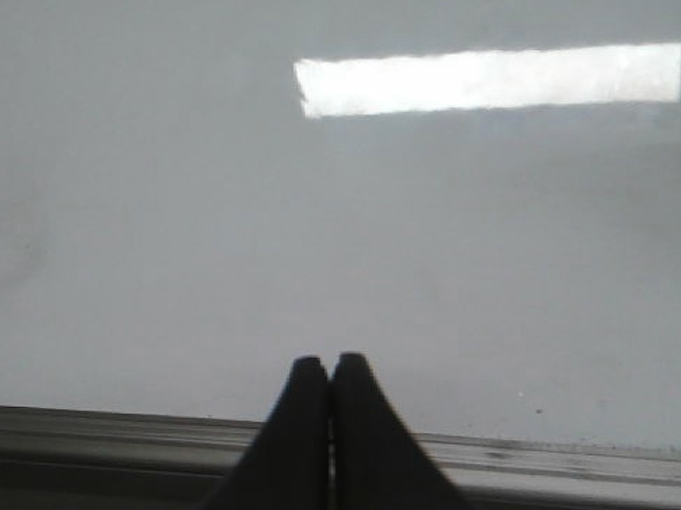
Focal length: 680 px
What's the camera depth reading for the spot at (445,243)? Tell me briefly.
=> Depth: 28.1 centimetres.
How far is the spot at (379,499) to the spot at (445,243)? Tell me briefly.
=> Just about 21.3 centimetres.
What's the range from the camera to the spot at (297,329)? Tell me briefly.
=> Roughly 28.1 centimetres.
How much more distant than the spot at (379,499) is the spot at (137,14)? Tell me briefly.
=> 25.2 centimetres, approximately.
Find out if the spot at (334,144) is farther than 20 centimetres from the camera
Yes or no?
=> Yes
Measure the straight-line distance from the spot at (334,144) to the spot at (137,14). Tell me briefly.
=> About 12.0 centimetres apart.
If I'm looking through this camera, how far away is the spot at (202,220)? Answer in a sentence.
=> It's 29.8 centimetres away.
